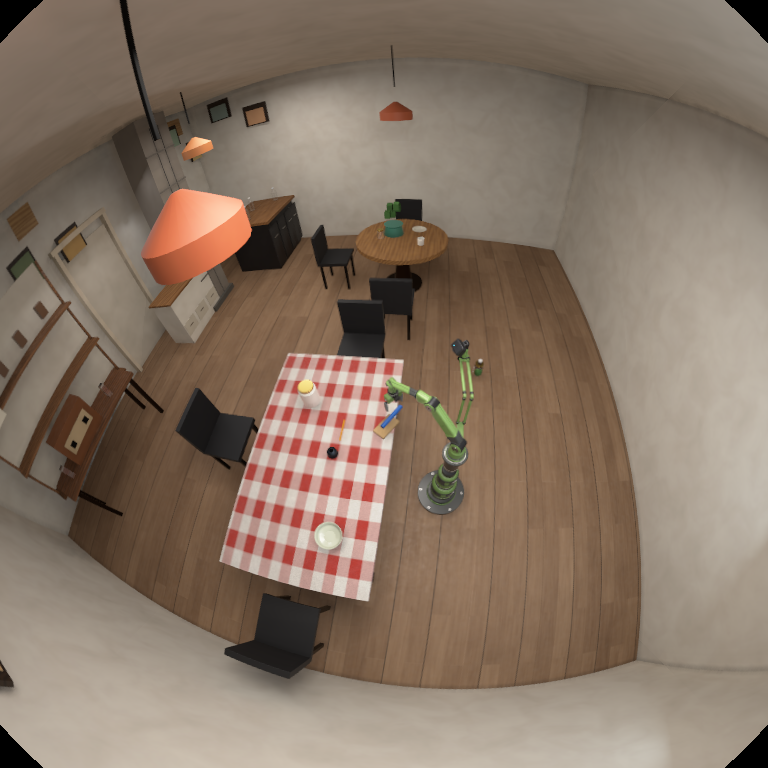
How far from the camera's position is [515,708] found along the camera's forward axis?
1111mm

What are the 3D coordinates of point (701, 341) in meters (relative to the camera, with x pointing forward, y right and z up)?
(1.585, 2.648, 0.354)

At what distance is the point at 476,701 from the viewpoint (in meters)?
1.312

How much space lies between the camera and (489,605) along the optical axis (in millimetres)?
2006

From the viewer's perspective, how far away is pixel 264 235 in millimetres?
4421

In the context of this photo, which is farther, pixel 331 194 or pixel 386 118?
pixel 331 194

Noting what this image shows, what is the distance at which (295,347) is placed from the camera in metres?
3.810

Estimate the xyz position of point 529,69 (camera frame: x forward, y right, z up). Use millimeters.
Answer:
(2433, 2111, 4562)

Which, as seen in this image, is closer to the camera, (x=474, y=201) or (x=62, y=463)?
(x=62, y=463)

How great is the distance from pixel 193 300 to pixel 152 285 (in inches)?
41.53

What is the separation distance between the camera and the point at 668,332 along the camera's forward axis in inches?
80.43

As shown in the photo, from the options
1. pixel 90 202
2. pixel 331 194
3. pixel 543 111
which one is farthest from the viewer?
pixel 331 194

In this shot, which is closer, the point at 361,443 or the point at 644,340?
the point at 361,443

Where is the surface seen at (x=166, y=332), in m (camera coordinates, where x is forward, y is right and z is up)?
(4.310, -3.696, 0.875)

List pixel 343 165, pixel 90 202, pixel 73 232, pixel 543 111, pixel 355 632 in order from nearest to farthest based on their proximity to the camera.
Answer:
1. pixel 355 632
2. pixel 73 232
3. pixel 90 202
4. pixel 543 111
5. pixel 343 165

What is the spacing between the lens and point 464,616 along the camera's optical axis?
6.482 ft

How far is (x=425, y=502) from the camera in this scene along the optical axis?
2.561m

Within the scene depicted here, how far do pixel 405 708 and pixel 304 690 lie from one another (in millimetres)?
691

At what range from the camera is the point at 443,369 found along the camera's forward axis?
3.452m

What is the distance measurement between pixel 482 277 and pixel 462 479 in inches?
125.25

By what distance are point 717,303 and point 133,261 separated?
6.938m

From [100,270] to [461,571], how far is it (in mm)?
5578

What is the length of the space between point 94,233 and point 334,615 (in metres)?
5.314
